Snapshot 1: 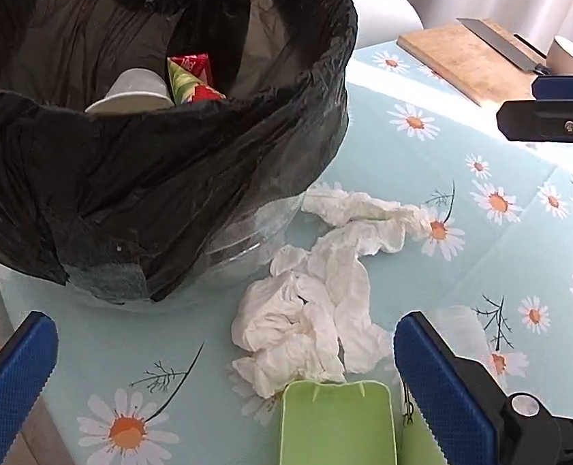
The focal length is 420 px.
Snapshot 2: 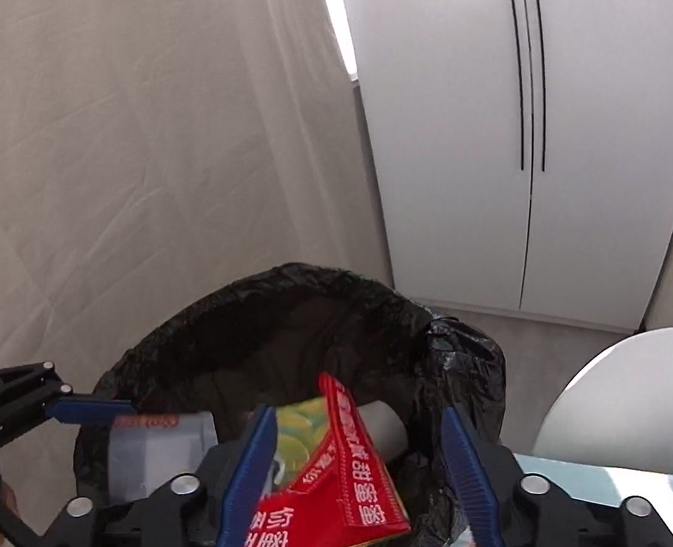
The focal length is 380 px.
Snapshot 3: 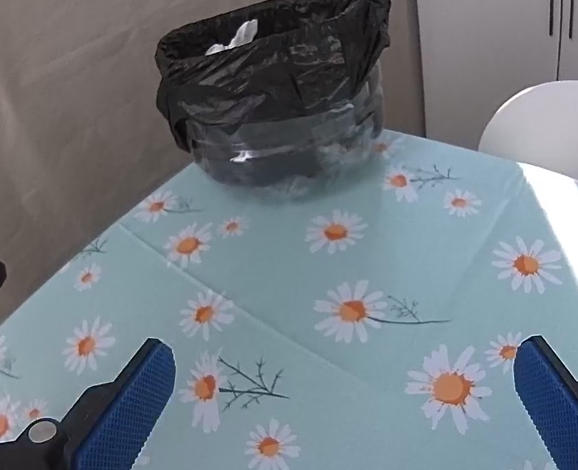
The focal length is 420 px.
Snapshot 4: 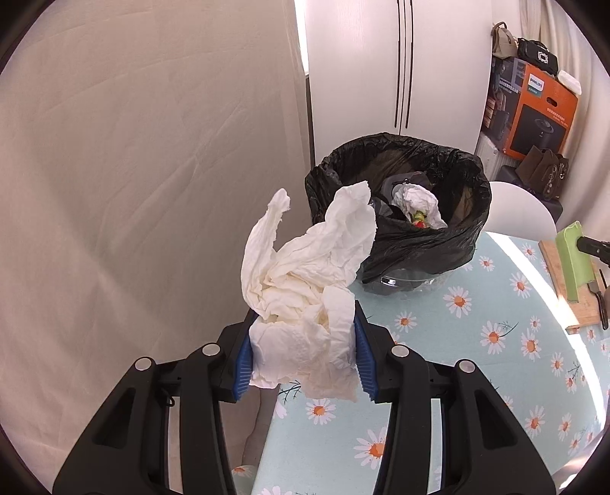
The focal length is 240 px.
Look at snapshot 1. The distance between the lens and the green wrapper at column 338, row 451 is 8.7 inches.
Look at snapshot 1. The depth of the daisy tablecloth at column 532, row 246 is 15.3 inches.
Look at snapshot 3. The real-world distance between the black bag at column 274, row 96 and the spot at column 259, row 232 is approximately 5.7 inches.
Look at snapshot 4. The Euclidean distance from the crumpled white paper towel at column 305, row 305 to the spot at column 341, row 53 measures 49.5 inches.
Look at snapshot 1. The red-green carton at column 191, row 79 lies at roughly 9.8 inches from the camera.
